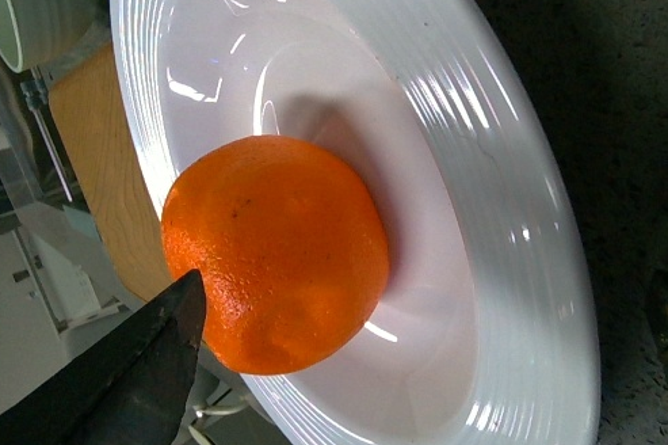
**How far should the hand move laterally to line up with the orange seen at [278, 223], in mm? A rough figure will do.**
32 mm left

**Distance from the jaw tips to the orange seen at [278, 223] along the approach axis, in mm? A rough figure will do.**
40 mm

